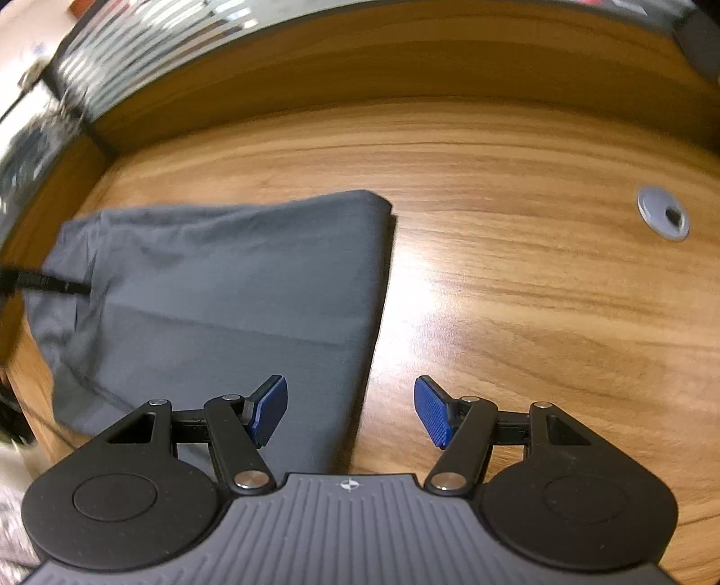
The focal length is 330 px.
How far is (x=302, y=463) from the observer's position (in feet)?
0.616

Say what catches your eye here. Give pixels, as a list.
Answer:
- wooden table (517,293)
- grey cable grommet (664,216)

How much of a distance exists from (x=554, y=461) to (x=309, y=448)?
160 millimetres

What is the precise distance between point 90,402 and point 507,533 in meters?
0.421

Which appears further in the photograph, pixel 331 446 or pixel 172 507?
pixel 331 446

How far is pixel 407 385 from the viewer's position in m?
0.195

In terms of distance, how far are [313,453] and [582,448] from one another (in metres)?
0.161

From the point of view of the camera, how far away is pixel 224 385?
22.9 cm

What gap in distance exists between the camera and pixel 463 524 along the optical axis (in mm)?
46

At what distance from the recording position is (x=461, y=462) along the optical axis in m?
0.064

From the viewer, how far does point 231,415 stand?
83 mm

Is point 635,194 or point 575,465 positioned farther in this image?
point 635,194

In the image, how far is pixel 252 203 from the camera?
312 millimetres

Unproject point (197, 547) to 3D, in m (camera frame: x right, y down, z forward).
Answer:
(-0.026, 0.036, 0.037)

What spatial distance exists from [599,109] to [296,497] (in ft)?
1.344

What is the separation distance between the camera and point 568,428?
0.074m

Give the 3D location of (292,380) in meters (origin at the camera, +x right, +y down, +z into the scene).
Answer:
(-0.047, 0.046, 0.214)

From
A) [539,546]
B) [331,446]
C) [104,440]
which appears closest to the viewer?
[539,546]
